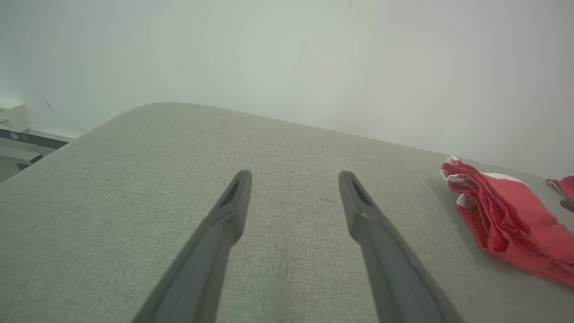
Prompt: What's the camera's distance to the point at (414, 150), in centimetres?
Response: 45.0 centimetres

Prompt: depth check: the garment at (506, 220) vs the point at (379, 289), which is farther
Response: the garment at (506, 220)

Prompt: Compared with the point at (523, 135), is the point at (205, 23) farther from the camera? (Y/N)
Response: N

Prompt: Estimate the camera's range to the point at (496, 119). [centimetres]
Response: 61.3 centimetres

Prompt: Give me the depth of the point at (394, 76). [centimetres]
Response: 57.3 centimetres

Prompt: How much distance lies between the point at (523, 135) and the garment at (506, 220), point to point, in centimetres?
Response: 66.6 centimetres

